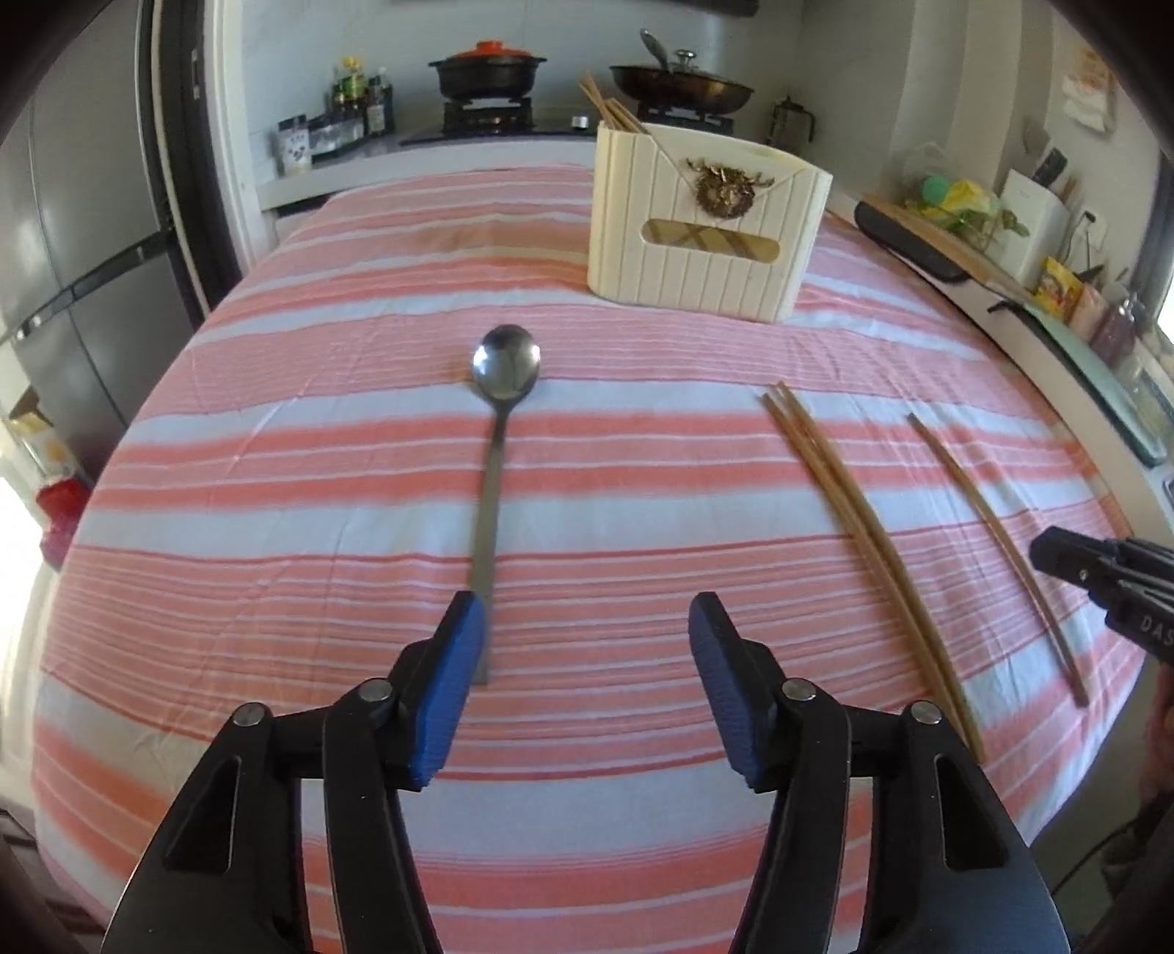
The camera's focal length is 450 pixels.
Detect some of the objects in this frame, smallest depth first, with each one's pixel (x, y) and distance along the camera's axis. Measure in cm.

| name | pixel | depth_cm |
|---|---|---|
| wooden chopstick | [929, 648] | 14.5 |
| wooden chopstick | [848, 517] | 19.0 |
| metal spoon | [505, 365] | 22.3 |
| white knife block | [640, 179] | 23.2 |
| gas stove | [462, 120] | 67.0 |
| gas stove | [665, 116] | 72.0 |

